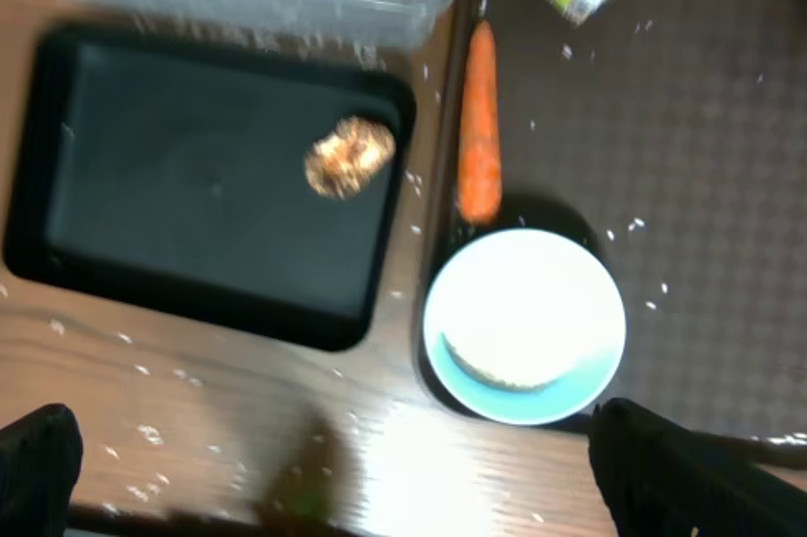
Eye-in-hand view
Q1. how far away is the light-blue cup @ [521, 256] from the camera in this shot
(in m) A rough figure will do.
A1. It's 0.34 m away.

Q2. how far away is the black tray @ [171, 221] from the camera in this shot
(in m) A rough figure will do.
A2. It's 0.40 m away.

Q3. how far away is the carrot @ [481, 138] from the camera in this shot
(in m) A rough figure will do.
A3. It's 0.35 m away.

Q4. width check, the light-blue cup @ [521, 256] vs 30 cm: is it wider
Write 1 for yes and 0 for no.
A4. 0

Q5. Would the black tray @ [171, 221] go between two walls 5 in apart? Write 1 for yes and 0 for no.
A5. 0

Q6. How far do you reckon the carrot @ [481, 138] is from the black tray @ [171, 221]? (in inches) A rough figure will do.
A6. Roughly 9 in in a straight line.

